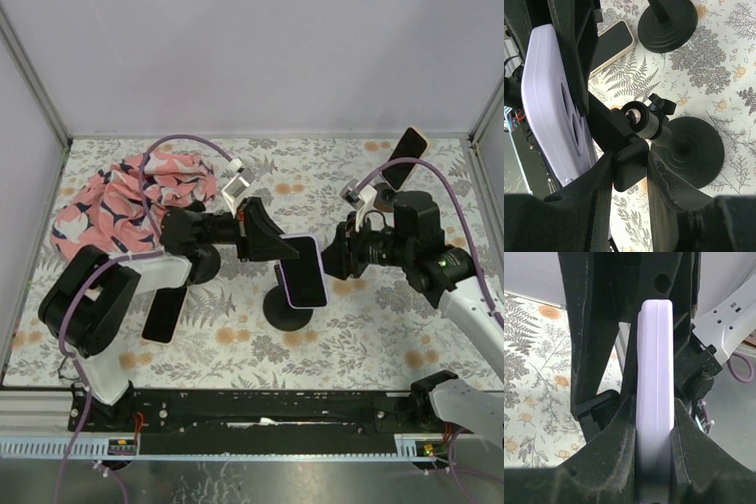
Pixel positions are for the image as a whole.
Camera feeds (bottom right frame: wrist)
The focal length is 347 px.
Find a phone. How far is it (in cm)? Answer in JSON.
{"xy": [655, 364], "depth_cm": 11.3}
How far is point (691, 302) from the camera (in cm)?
20.9
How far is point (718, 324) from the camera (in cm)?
47.7
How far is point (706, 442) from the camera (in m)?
0.09
